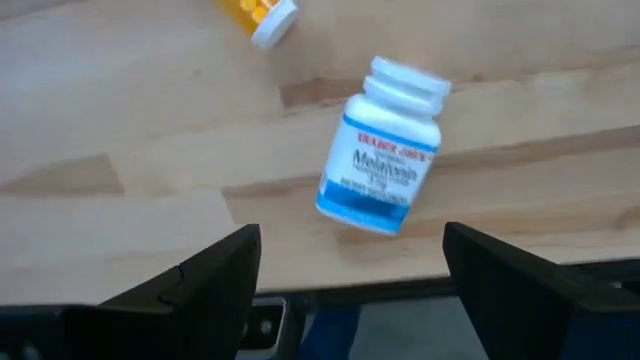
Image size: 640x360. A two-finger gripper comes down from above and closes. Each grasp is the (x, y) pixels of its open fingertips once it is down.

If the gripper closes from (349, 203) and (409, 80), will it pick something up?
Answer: No

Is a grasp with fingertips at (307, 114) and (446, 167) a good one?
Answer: Yes

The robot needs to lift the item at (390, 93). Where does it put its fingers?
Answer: [[317, 118], [440, 158]]

